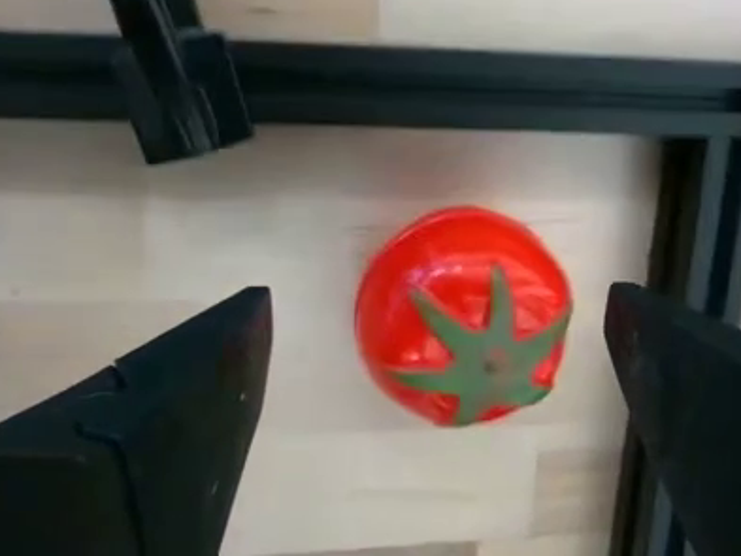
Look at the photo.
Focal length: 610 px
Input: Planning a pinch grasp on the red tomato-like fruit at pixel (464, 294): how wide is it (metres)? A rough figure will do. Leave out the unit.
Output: 0.05
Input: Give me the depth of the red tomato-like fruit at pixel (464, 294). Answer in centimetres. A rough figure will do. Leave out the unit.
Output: 14
